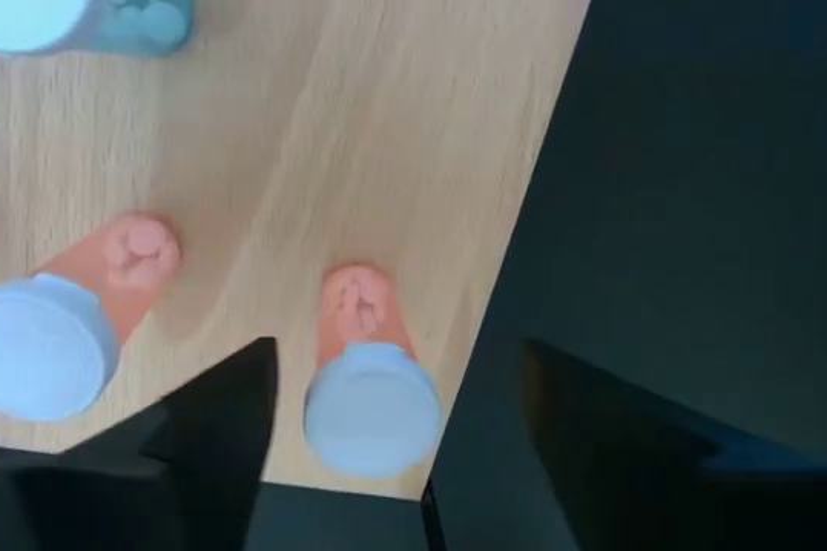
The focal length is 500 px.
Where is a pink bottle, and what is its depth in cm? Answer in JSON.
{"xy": [372, 401], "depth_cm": 9.0}
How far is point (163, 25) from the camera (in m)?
0.110
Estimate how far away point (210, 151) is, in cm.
12.9
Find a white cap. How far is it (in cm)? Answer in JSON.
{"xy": [31, 343], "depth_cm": 8.2}
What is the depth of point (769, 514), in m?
0.049
